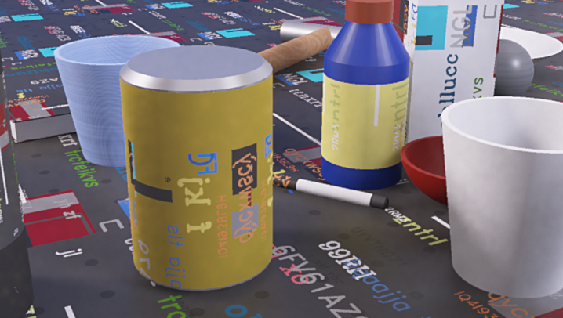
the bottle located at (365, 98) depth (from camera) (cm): 46
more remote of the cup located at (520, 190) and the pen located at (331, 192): pen
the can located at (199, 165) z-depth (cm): 33
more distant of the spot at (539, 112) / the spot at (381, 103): spot at (381, 103)
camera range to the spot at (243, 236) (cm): 36
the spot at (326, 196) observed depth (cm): 47
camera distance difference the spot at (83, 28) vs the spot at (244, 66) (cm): 60
